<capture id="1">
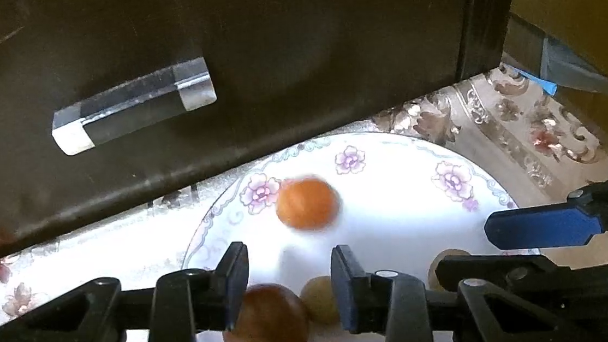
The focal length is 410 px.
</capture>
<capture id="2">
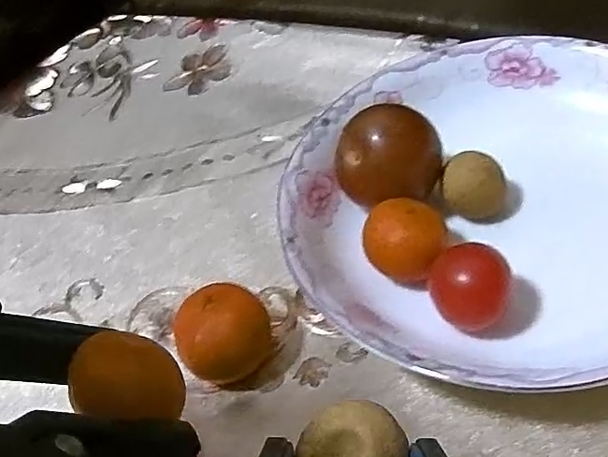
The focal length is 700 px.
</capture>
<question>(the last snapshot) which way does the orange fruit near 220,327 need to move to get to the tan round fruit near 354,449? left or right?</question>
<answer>right</answer>
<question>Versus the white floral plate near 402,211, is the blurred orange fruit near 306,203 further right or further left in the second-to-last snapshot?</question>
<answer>left</answer>
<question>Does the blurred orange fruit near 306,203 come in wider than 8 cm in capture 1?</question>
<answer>no</answer>
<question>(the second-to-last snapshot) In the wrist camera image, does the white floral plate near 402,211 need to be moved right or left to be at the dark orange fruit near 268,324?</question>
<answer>left</answer>
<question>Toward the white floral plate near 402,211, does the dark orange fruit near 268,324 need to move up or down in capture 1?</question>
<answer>up</answer>
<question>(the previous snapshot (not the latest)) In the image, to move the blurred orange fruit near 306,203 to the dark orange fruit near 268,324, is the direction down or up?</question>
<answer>down</answer>
